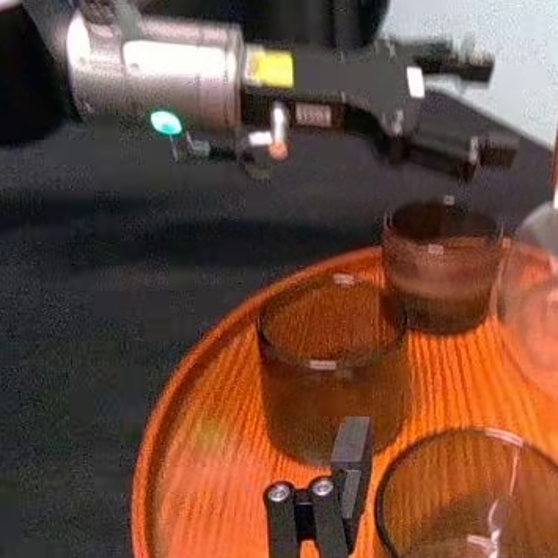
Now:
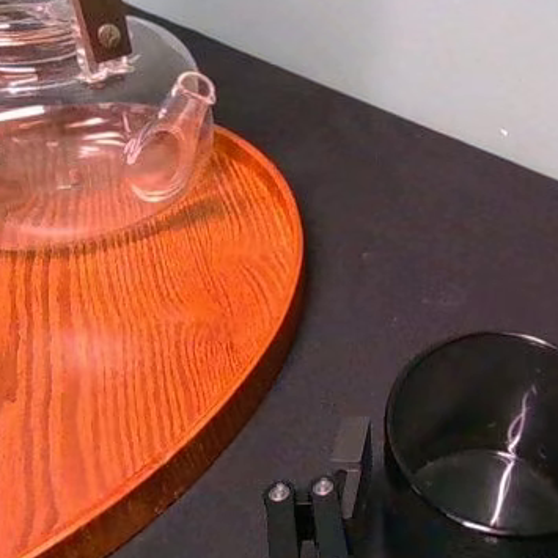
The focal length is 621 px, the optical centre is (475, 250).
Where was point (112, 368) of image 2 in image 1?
out of view
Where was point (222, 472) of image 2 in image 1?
out of view
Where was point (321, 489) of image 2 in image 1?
on the gripper
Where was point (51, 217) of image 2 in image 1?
out of view
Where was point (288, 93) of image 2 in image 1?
out of view
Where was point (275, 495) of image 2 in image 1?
on the gripper
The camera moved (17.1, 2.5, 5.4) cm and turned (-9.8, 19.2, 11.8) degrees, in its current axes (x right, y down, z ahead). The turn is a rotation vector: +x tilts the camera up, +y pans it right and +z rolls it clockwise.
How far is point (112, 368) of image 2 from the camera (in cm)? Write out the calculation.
Same point in image 1: out of view, so can't triangulate
Depth ≈ 23.3 cm
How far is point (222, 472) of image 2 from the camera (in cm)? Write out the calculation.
Same point in image 1: out of view, so can't triangulate
Depth ≈ 20.7 cm
